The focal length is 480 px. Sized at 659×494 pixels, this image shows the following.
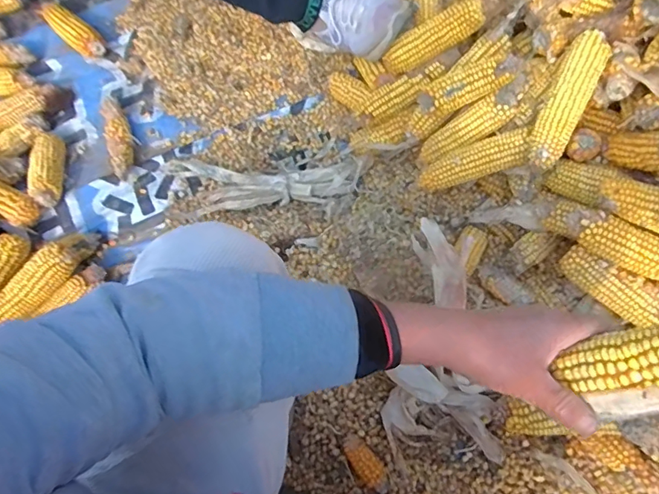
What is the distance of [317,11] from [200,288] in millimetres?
628

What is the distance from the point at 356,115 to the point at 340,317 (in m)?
0.521

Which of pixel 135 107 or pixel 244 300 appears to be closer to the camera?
pixel 244 300

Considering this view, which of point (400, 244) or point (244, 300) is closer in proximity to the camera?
point (244, 300)

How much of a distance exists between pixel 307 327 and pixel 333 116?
0.629 m

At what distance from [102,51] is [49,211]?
32.2 cm

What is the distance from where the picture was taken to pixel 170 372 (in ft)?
0.958

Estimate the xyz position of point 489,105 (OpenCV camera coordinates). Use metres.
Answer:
(0.223, -0.196, 0.658)

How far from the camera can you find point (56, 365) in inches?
9.65

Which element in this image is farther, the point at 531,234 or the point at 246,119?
the point at 246,119

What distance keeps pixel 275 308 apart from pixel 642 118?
507 millimetres

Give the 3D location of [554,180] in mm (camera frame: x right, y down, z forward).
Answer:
(303, -90, 633)

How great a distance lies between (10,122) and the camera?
0.885 metres

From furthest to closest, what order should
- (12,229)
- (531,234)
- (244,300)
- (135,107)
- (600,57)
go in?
(135,107), (12,229), (531,234), (600,57), (244,300)

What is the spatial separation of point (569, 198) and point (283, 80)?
1.775 ft

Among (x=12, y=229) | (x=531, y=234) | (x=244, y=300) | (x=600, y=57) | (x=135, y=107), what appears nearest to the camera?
(x=244, y=300)

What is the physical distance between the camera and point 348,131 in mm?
862

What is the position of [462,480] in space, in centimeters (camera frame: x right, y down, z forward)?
(18.6, 32.4, 65.7)

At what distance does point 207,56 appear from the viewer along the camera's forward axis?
916 millimetres

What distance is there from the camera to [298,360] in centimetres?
31.3

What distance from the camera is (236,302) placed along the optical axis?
306 mm

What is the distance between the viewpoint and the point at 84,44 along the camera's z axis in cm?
90.4

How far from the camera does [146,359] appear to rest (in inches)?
11.28
